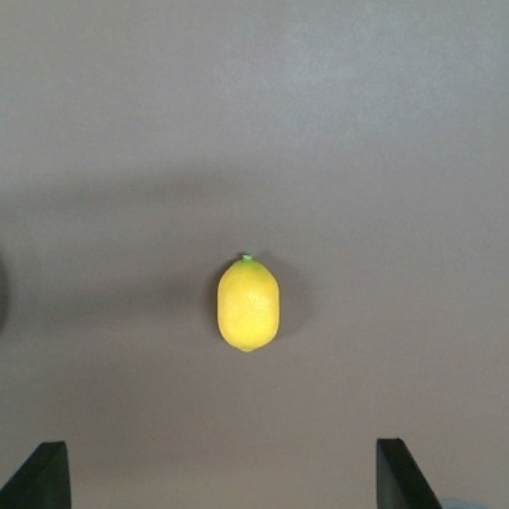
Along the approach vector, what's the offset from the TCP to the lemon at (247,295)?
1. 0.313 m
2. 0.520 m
1
